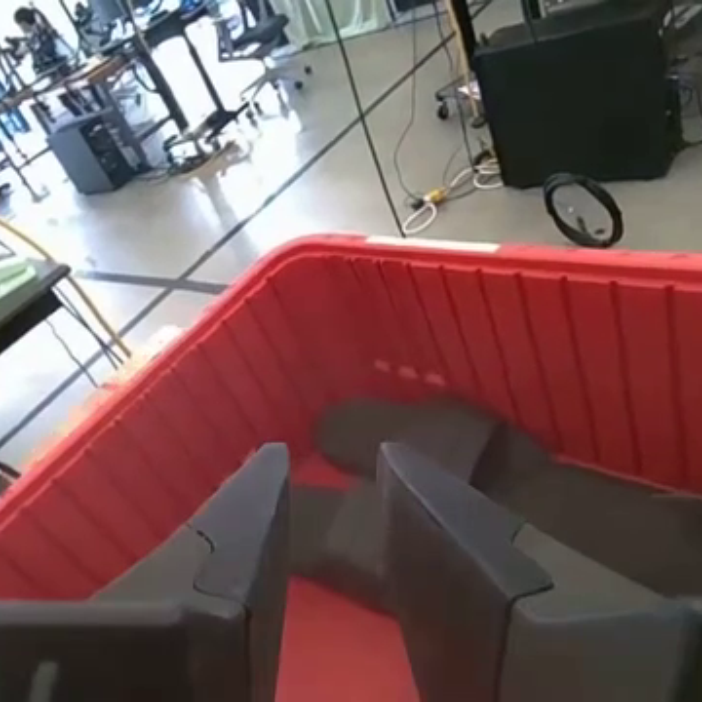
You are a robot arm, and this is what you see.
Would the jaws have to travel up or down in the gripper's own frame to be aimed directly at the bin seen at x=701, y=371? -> Down
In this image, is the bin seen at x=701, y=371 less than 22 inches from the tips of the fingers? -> Yes
